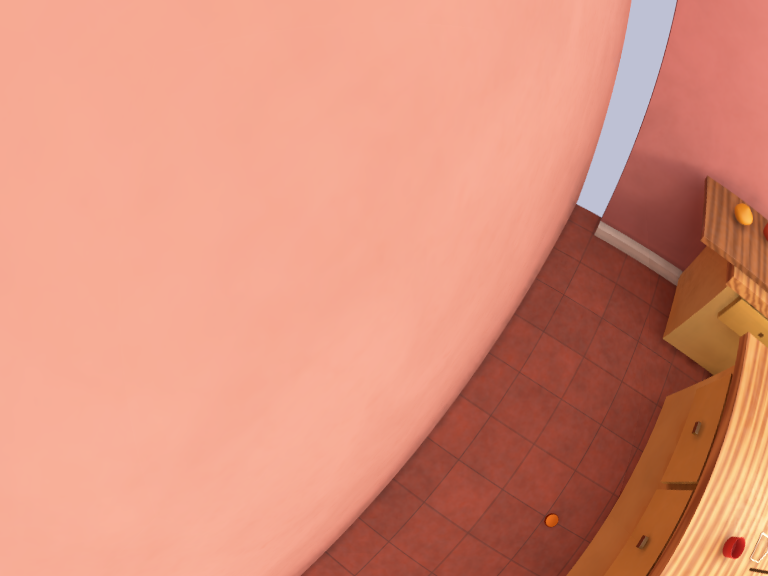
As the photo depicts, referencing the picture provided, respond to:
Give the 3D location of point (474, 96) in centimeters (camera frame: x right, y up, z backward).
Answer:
(10.0, 21.2, -32.4)

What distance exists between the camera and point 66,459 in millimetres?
136

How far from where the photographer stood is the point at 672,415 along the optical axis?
1.388m

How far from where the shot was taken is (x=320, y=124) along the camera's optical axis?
0.643 ft

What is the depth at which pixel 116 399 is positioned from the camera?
16.2 centimetres

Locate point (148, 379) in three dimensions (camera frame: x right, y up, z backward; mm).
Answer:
(-155, -60, -180)

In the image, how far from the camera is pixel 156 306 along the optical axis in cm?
16.5

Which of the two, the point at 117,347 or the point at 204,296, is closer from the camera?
the point at 117,347

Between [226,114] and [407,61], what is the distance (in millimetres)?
151

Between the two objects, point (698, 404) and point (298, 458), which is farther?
point (698, 404)

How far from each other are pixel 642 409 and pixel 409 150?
2339mm

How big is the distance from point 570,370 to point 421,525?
1.326 metres

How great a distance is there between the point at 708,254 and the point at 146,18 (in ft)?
8.652

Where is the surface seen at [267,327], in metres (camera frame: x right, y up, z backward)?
(-0.093, -0.032, -0.259)

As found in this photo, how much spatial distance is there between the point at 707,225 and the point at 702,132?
0.593m

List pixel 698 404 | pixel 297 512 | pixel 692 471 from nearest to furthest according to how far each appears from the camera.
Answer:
1. pixel 297 512
2. pixel 692 471
3. pixel 698 404

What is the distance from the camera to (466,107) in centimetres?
32.4

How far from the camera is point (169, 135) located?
12.5 centimetres

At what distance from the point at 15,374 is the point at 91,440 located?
8.1 cm

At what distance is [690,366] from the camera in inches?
65.96

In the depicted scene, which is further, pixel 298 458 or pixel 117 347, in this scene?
pixel 298 458

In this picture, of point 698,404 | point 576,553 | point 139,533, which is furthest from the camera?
point 576,553

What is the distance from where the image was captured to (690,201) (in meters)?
1.512
